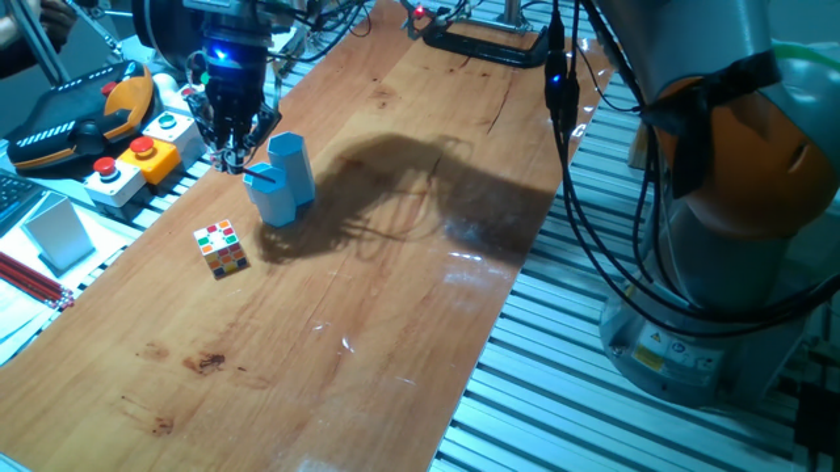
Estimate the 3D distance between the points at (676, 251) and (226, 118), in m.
0.603
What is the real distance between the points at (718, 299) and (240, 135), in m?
0.624
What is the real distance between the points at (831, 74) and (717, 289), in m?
0.236
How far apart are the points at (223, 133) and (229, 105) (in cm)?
4.9
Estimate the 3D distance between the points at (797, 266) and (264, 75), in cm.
68.3
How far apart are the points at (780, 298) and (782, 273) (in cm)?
2.9
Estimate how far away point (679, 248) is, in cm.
67.9
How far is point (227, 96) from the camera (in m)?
0.811
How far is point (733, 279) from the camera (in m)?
0.648
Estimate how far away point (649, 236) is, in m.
0.728
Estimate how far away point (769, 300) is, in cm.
65.1
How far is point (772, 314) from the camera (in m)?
0.663
